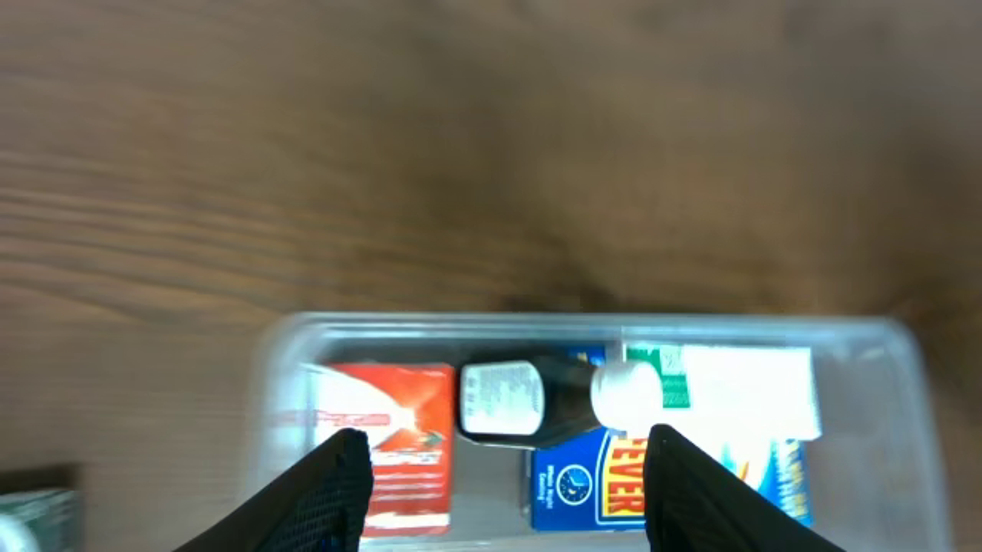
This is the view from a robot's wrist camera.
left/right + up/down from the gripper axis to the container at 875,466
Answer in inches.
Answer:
10.7 in to the right, 8.0 in down
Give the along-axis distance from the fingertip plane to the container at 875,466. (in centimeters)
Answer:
18.5 cm
